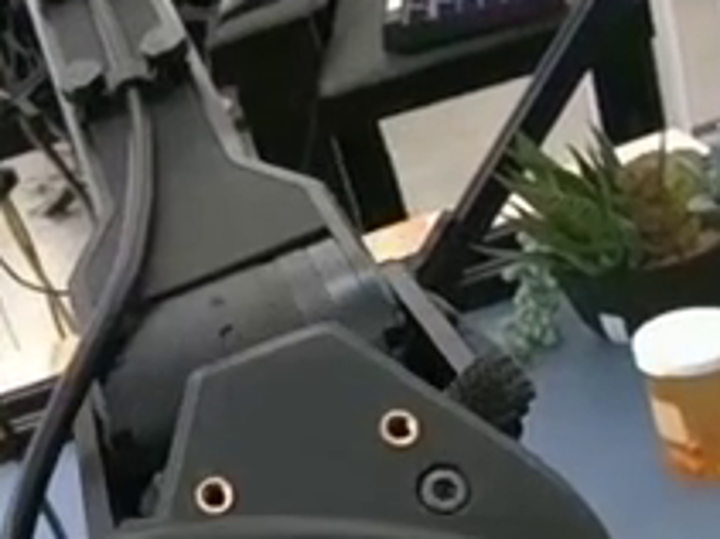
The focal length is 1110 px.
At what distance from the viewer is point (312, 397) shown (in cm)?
14.4

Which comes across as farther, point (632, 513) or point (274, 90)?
point (274, 90)

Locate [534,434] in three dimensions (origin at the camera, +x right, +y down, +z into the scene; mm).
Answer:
(85, 85, 596)

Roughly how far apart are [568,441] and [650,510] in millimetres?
70

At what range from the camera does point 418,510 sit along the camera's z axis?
0.452ft

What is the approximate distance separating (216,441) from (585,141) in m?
0.517

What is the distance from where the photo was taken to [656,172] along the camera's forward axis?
619 millimetres

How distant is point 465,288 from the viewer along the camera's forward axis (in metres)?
0.731

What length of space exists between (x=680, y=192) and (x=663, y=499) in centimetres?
16.4

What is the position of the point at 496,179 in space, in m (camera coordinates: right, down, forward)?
(0.075, -0.052, 0.701)

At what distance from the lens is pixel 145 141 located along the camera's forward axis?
0.272m

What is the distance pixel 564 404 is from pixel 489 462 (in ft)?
1.584

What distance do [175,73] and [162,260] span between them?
6.3 cm

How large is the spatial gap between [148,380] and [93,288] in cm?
3.6

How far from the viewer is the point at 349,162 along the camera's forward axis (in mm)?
1210

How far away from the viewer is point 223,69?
1122mm

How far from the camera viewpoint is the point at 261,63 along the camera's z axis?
1121mm

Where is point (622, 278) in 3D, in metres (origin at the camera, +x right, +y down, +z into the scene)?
(0.129, 0.006, 0.619)

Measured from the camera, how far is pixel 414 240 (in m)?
0.837
